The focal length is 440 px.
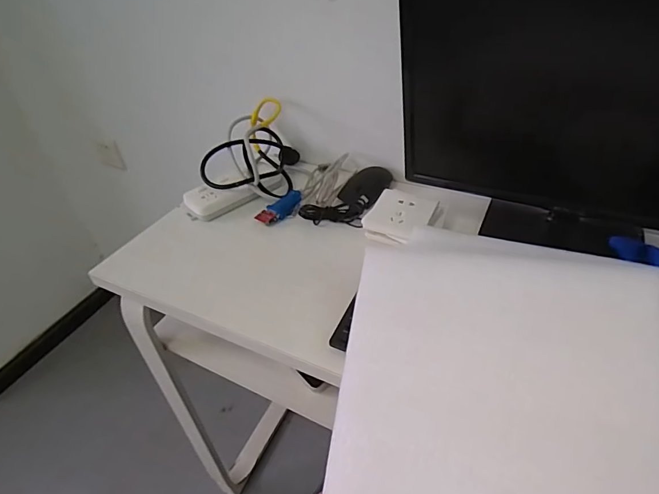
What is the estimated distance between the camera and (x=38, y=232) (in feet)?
3.334

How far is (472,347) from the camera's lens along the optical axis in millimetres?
393

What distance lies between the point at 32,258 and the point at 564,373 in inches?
44.48

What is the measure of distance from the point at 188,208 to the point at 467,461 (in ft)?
1.823

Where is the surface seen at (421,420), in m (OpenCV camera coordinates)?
(0.079, 0.148, 0.380)

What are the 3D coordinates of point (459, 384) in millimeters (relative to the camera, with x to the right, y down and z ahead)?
(113, 119, 384)

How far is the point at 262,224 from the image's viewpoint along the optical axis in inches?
27.48

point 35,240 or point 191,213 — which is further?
point 35,240

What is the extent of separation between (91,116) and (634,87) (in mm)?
1187

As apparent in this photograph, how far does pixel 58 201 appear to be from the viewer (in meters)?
1.065

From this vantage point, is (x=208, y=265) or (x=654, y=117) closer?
(x=654, y=117)

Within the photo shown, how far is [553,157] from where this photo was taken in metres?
0.609

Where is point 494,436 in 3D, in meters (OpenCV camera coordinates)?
(0.135, 0.154, 0.361)

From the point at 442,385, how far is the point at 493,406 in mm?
44

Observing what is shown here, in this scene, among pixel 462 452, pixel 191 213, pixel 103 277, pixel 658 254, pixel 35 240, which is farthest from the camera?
pixel 35 240

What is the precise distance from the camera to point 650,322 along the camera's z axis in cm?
36.3

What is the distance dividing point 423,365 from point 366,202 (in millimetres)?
324

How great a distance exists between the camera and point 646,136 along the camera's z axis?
54.8 centimetres

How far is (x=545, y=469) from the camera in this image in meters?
0.340

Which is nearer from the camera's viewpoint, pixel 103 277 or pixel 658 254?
pixel 658 254

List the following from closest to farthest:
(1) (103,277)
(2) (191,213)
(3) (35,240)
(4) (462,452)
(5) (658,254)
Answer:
(4) (462,452), (5) (658,254), (1) (103,277), (2) (191,213), (3) (35,240)

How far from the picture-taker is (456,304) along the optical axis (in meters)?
0.412

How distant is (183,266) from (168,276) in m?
0.028
